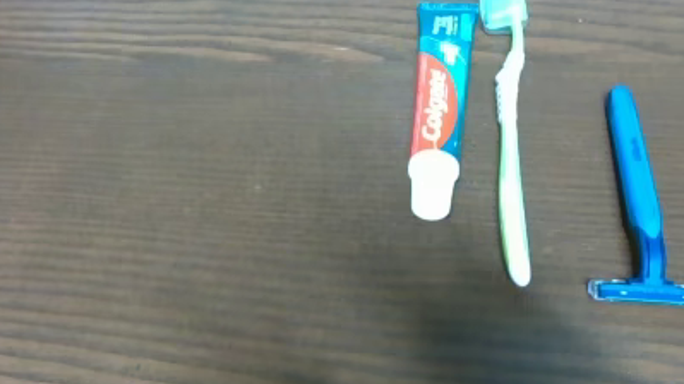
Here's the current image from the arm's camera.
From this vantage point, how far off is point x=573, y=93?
It's roughly 270 mm from the lens.

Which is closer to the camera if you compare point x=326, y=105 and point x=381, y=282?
Point x=381, y=282 is closest.

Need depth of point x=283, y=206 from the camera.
About 250 mm.

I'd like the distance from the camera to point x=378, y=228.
Around 237 mm.

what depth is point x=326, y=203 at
Looks like 249 mm.

